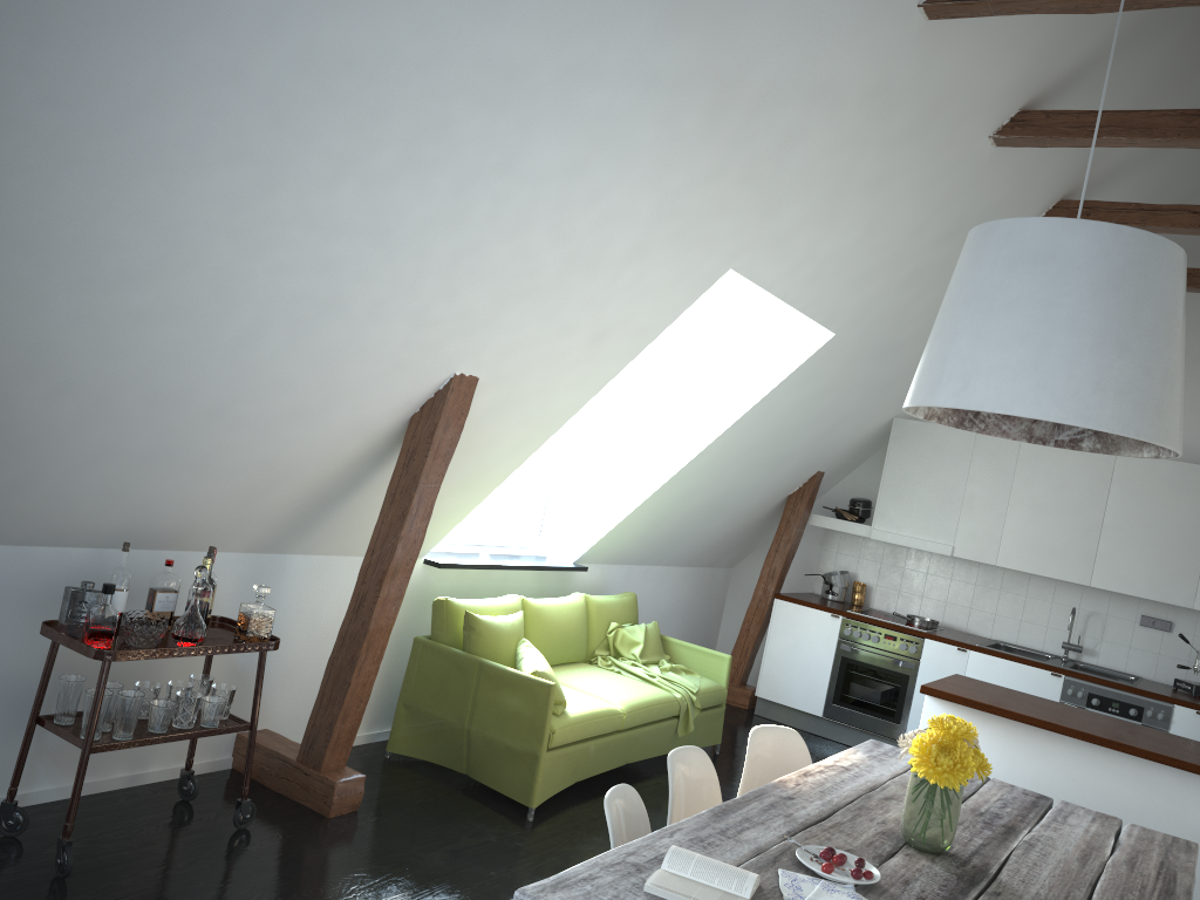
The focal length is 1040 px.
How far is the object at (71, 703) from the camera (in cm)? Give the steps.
Edges: (73, 674), (65, 726)
Real size ≈ 17.9 cm
Apparent size = √((73 − 65)² + (726 − 674)²) = 53 px
Depth = focal length × real size / apparent size = 1040 × 17.9 / 53 = 351.2 cm
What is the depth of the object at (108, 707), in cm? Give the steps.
Edges: (116, 681), (101, 733)
Real size ≈ 18.2 cm
Apparent size = √((116 − 101)² + (733 − 681)²) = 54 px
Depth = focal length × real size / apparent size = 1040 × 18.2 / 54 = 350.5 cm
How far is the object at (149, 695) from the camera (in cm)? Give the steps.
Edges: (147, 680), (147, 719)
Real size ≈ 14.1 cm
Apparent size = 719 − 680 = 39 px
Depth = focal length × real size / apparent size = 1040 × 14.1 / 39 = 376.0 cm
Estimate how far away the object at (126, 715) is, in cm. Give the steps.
Edges: (131, 689), (121, 741)
Real size ≈ 17.7 cm
Apparent size = √((131 − 121)² + (741 − 689)²) = 53 px
Depth = focal length × real size / apparent size = 1040 × 17.7 / 53 = 347.3 cm
